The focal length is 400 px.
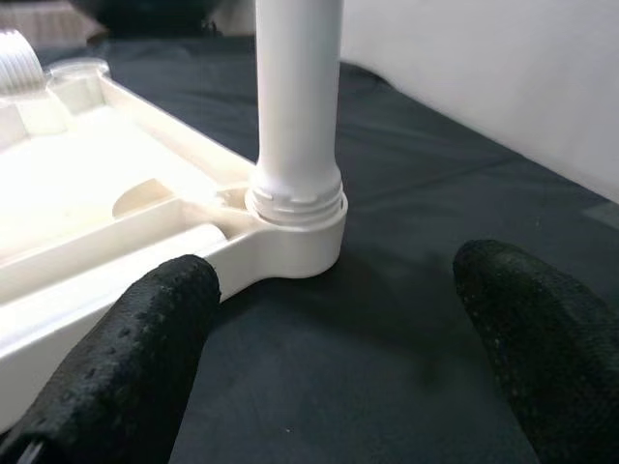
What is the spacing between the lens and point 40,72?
38.2 centimetres

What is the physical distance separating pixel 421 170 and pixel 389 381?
21.9 centimetres

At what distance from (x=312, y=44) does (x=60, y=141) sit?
0.968 ft

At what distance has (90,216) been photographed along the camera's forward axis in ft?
0.77

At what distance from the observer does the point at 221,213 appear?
0.718ft

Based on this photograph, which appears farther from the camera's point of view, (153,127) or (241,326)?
(153,127)

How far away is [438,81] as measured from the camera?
0.46 meters

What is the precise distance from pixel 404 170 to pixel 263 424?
0.819 feet

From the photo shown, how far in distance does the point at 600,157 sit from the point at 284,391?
340mm

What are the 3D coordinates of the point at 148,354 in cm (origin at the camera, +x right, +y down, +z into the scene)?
(-2.7, 1.9, 6.4)

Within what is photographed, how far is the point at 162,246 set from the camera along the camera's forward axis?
0.643 ft

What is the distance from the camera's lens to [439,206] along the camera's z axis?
0.30m

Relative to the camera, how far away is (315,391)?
6.67 inches

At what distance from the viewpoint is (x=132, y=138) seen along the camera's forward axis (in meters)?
0.35

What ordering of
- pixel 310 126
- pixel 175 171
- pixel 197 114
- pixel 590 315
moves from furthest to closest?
pixel 197 114 > pixel 175 171 > pixel 310 126 > pixel 590 315

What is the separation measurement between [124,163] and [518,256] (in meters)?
0.31

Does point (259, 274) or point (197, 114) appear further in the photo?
point (197, 114)

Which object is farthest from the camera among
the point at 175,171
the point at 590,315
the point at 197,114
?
the point at 197,114

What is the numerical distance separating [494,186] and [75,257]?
1.005 ft

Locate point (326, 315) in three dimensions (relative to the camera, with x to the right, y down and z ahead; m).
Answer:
(0.007, 0.042, 0.204)

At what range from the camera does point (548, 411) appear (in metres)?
0.07

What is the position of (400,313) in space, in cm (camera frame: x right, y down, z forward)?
(4.6, 4.1, 20.5)
